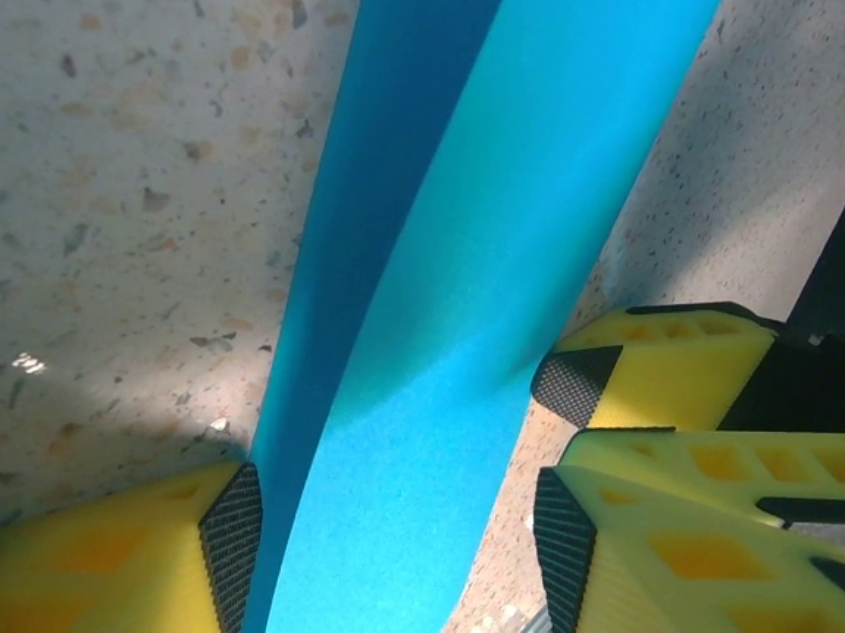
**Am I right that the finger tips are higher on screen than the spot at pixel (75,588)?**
Yes.

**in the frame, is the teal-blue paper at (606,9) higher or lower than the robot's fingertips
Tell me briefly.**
In the frame, the teal-blue paper at (606,9) appears higher than the robot's fingertips.

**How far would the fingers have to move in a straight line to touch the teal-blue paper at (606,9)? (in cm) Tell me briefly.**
About 9.1 cm straight-line.

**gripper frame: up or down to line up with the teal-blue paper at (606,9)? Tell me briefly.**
It's up.

